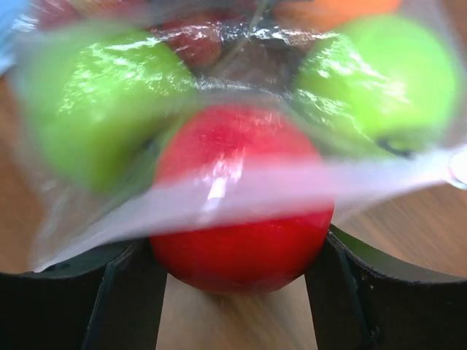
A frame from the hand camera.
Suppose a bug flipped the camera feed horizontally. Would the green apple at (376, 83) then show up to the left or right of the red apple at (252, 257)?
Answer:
left
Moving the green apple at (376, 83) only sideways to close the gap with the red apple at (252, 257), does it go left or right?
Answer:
left
